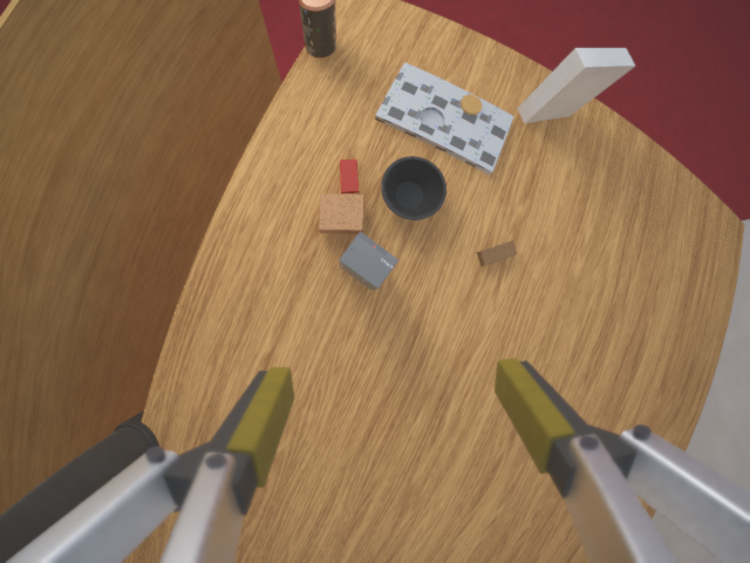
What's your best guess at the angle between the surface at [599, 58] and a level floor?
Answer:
Around 0°.
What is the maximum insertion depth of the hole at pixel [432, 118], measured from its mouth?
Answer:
Around 1.2 cm.
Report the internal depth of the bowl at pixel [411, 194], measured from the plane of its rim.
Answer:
Around 4.3 cm.
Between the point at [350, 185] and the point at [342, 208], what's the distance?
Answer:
Around 5.0 cm.
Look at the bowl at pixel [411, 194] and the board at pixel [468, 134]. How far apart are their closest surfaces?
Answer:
Around 5.3 cm.
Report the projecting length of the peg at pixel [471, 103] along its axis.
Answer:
Around 0.7 cm.
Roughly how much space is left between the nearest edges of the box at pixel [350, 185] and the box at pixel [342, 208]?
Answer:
Around 0.9 cm.
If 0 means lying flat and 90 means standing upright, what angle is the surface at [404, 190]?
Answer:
Around 1°.
